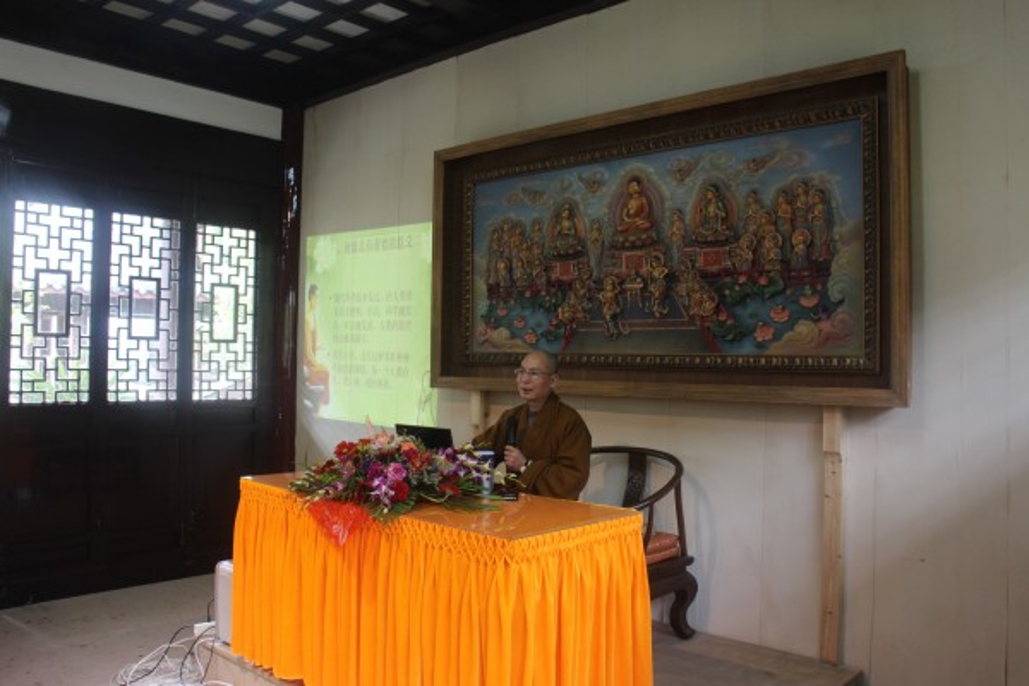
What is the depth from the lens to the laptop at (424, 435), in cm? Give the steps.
Opposite edges: (396, 433), (453, 438)
True span parallel to the image plane ≈ 22.4 cm
Span in pixels = √((453 - 396)² + (438 - 433)²) = 57 px
Focal length ≈ 820 px
Depth = focal length × true span / span in pixels = 820 × 22.4 / 57 = 322.2 cm
